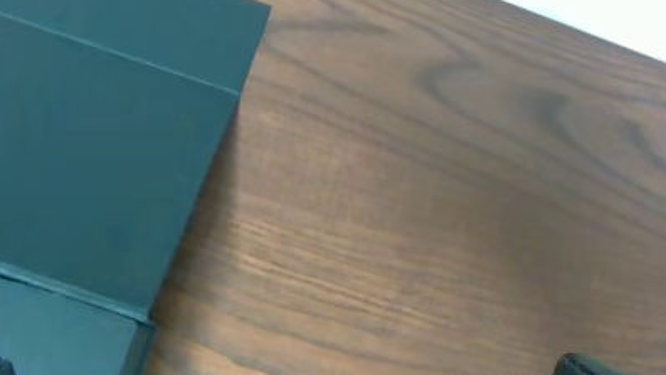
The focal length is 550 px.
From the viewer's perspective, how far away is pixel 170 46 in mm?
382

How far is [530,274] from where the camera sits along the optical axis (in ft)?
1.31

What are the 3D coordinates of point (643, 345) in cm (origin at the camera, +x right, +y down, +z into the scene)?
(21.8, 11.2, 40.6)

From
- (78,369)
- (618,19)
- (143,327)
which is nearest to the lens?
(143,327)

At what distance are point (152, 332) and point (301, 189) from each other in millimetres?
136

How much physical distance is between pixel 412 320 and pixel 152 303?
0.600 ft

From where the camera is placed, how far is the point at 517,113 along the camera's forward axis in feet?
1.43

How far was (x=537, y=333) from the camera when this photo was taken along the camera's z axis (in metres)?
0.39

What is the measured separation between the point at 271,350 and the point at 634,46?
38.4 cm

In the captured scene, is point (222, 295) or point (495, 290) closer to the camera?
point (222, 295)

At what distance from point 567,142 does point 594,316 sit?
0.430 ft

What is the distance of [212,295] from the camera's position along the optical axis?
345mm

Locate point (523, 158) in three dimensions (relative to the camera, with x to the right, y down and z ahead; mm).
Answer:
(141, -21, 425)

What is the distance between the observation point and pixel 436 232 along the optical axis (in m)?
0.39

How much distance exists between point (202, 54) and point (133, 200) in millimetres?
137

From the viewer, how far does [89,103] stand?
0.33 m

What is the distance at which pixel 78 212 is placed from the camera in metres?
0.28

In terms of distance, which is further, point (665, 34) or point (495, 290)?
point (665, 34)

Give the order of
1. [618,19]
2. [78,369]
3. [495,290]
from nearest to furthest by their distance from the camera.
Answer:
1. [78,369]
2. [495,290]
3. [618,19]

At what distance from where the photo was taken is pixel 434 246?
1.279 ft

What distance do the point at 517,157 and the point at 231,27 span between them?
23.3 centimetres

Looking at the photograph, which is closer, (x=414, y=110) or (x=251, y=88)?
(x=251, y=88)

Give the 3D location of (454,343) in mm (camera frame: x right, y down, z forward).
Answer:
(81, 105, 374)
